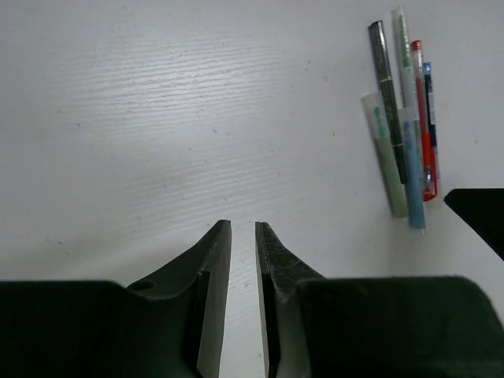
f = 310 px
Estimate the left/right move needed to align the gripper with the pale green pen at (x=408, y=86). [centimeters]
Right by 14.5 centimeters
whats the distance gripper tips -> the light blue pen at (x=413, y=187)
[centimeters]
Roughly 20.3 centimeters
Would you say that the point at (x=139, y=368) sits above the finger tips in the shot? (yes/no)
No
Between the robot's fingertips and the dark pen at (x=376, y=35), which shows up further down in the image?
The robot's fingertips
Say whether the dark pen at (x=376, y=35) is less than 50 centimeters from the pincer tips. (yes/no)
Yes
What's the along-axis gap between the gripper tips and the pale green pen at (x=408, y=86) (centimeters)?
Roughly 16.6 centimeters
